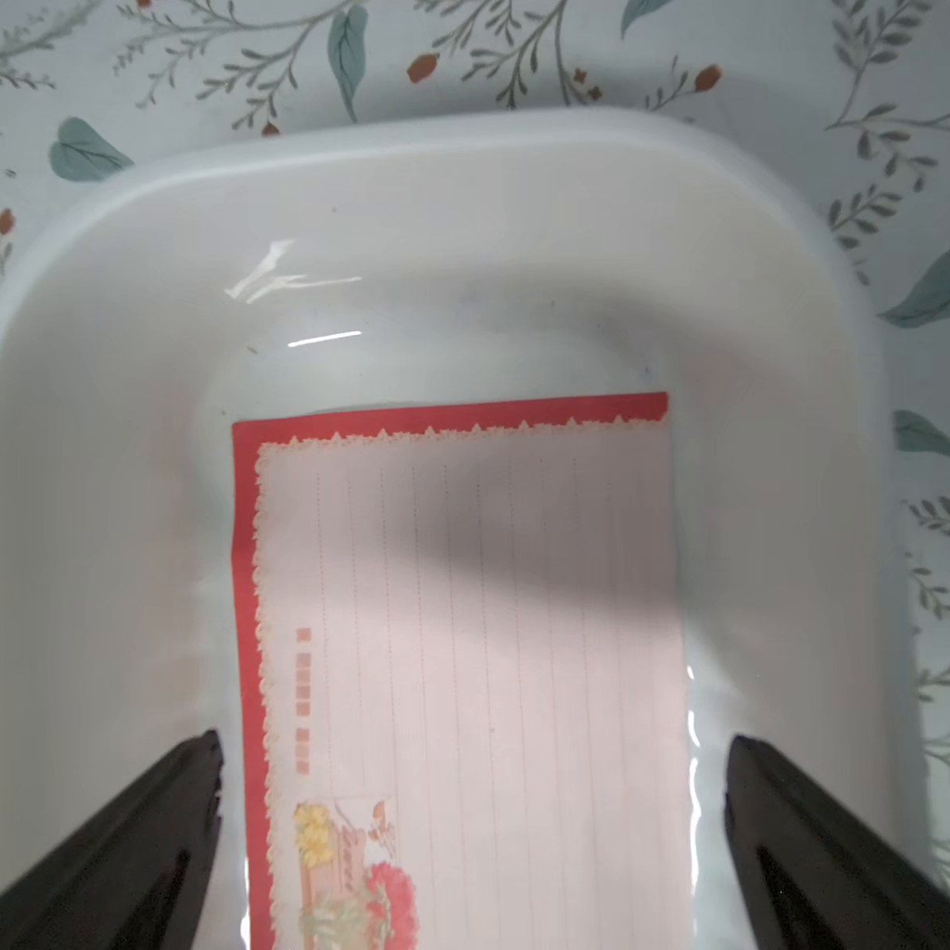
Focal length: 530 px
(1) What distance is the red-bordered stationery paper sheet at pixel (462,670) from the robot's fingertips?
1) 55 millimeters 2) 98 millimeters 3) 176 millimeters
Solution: 1)
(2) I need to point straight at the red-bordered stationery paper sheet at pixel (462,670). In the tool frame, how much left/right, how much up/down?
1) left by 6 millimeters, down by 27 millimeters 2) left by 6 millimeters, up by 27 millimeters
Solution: 1)
